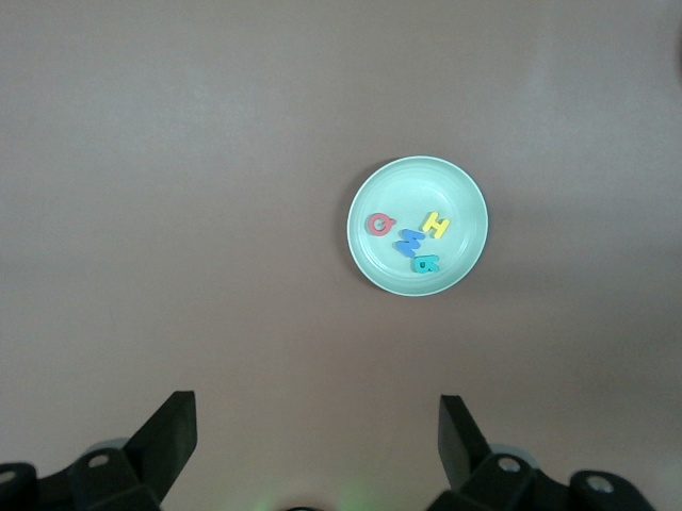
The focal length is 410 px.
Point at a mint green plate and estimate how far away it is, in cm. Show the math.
Position in the image: (412, 186)
Edge pixels: (347, 225), (487, 225)
Size in the image = 487 − 347 = 140 px
Physical size ≈ 19.8 cm
Depth = focal length × physical size ÷ size in the image = 410 × 19.8 ÷ 140 = 58.0 cm
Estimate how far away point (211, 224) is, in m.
0.591
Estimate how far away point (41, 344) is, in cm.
62.0
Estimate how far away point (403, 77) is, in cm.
55.7
